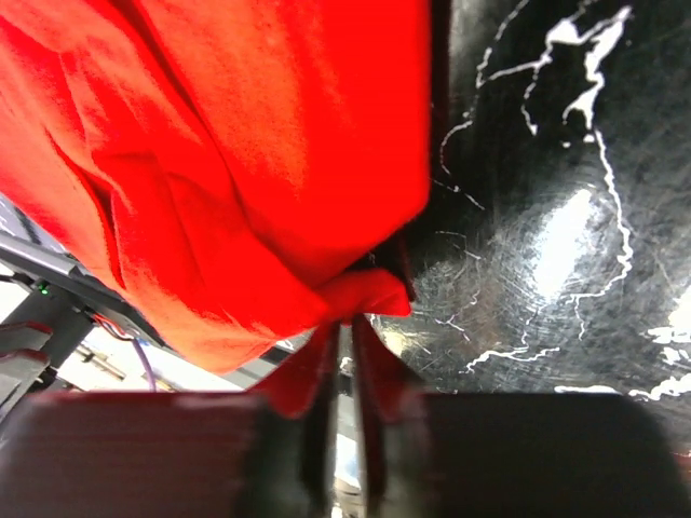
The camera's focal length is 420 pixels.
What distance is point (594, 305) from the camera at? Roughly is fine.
99 millimeters, roughly.
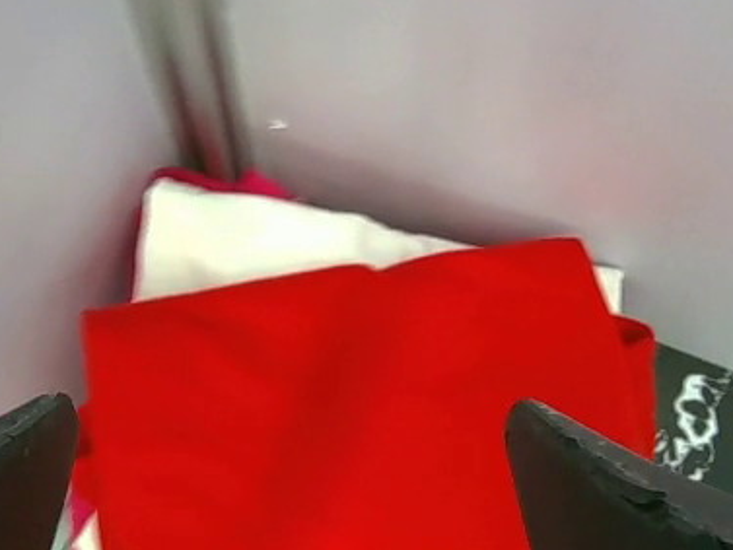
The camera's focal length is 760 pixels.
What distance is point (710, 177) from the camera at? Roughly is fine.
315 millimeters, roughly.
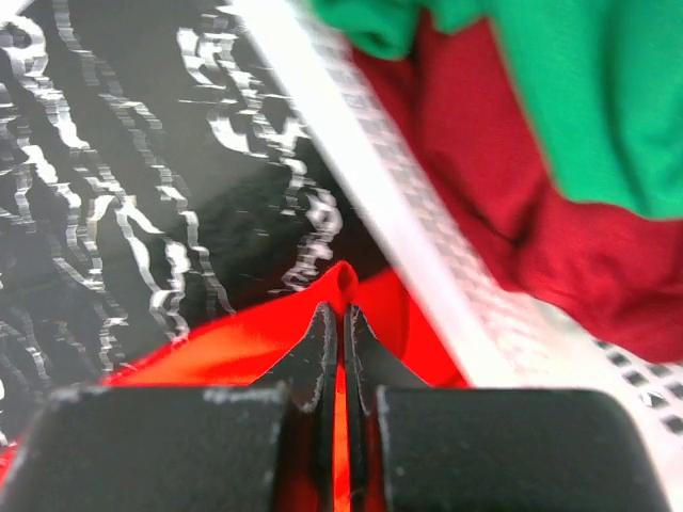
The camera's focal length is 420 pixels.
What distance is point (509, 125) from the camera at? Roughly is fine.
147 millimeters, roughly.
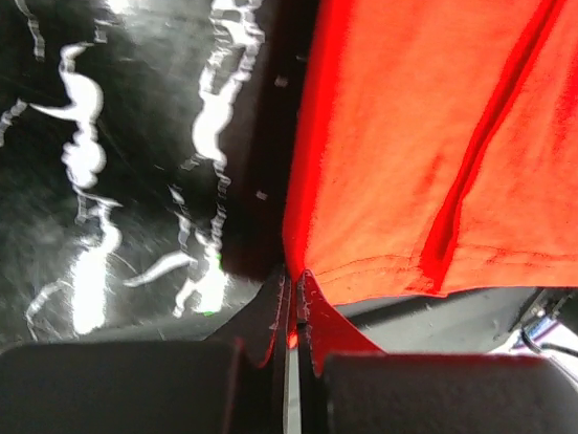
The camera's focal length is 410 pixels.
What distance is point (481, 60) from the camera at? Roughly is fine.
154 millimeters, roughly.
